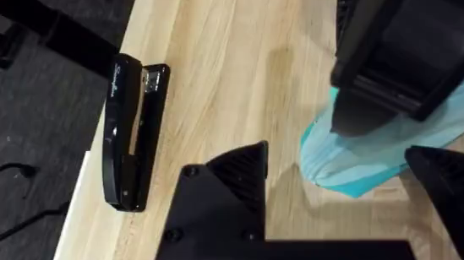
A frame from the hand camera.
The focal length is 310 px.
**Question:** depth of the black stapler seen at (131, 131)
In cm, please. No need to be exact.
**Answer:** 35cm

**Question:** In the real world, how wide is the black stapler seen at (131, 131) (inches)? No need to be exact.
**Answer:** 2in

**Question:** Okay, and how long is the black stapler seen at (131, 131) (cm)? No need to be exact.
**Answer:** 17cm

